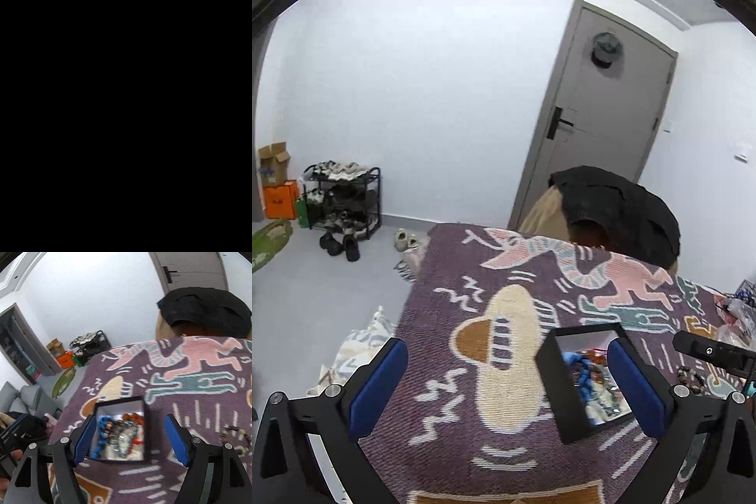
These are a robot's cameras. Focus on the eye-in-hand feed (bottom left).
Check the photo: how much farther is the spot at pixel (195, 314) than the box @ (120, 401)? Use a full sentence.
The spot at pixel (195, 314) sits deeper in the scene than the box @ (120, 401), by 17.0 centimetres.

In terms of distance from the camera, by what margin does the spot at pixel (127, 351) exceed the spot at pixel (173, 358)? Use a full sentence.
Taking the spot at pixel (173, 358) as the reference, the spot at pixel (127, 351) is farther away by 8.2 centimetres.

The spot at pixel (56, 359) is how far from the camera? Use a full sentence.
The depth at the spot at pixel (56, 359) is 233.0 centimetres.

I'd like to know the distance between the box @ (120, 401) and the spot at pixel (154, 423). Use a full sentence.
The direct distance between the box @ (120, 401) and the spot at pixel (154, 423) works out to 8.1 centimetres.

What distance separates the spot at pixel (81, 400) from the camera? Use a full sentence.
The spot at pixel (81, 400) lies at roughly 34.8 centimetres from the camera.

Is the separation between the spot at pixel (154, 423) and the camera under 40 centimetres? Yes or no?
Yes.

